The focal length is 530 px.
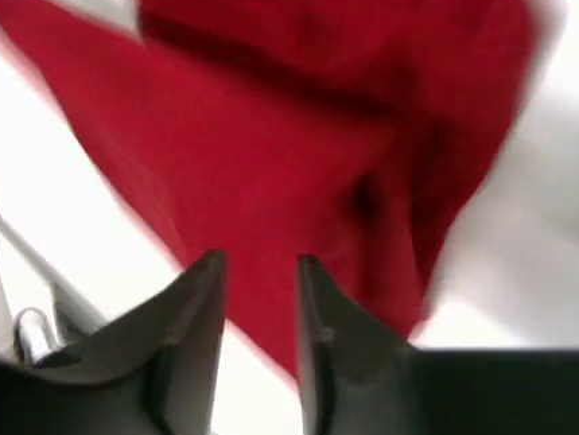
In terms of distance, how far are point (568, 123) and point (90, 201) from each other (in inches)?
16.85

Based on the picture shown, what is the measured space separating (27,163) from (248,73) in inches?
16.34

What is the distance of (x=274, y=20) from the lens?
0.26 metres

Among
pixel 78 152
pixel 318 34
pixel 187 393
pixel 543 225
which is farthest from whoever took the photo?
pixel 78 152

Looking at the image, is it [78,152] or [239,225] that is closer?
[239,225]

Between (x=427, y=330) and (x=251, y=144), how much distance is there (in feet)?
0.42

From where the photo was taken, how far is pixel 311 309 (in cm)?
10.2

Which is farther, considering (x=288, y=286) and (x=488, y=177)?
(x=288, y=286)

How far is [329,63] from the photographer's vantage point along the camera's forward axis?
0.24m

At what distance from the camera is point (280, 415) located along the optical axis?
0.41m

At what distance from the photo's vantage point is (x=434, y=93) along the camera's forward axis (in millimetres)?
214

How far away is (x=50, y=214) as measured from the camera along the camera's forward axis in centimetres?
59.8

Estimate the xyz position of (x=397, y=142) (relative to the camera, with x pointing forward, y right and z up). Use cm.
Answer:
(23.2, 4.8, 3.3)

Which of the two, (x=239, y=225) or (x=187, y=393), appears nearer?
(x=187, y=393)

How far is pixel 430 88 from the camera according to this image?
0.704 ft

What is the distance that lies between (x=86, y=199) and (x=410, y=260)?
1.201ft

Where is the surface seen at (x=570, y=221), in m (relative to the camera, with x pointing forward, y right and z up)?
(0.199, 0.106, -0.001)

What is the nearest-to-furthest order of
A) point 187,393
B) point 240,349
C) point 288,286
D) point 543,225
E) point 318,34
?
point 187,393, point 543,225, point 318,34, point 288,286, point 240,349

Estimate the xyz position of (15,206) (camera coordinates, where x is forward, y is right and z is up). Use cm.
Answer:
(68.1, -35.9, 1.4)

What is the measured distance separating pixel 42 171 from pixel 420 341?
17.95 inches

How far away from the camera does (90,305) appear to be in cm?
61.4

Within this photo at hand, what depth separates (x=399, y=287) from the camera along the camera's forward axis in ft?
0.84

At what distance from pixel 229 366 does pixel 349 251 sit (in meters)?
0.22
